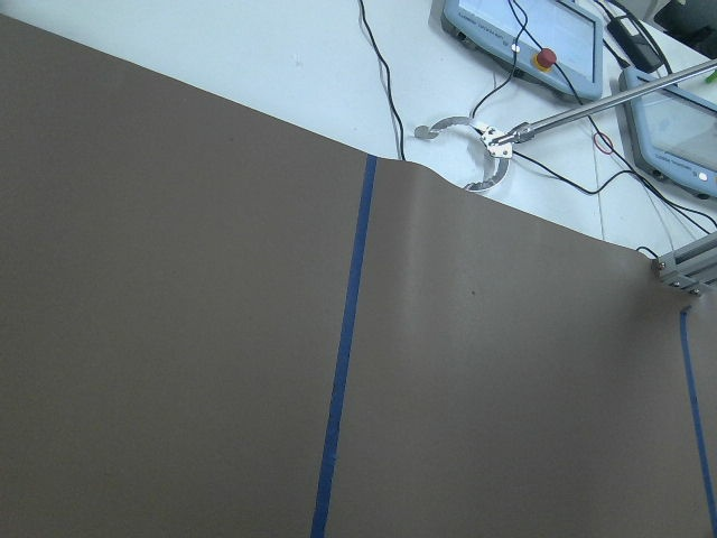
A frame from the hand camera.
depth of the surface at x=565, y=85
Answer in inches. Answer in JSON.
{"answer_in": 32.4}

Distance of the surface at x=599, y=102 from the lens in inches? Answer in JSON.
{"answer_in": 31.6}

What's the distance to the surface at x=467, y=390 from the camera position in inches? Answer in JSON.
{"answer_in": 17.7}

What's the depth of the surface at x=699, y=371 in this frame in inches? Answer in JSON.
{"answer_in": 22.6}

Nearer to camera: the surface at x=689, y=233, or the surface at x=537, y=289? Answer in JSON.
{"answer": "surface at x=537, y=289"}

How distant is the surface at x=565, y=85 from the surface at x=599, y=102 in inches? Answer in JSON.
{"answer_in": 2.4}

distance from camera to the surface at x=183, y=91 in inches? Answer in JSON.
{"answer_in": 17.9}

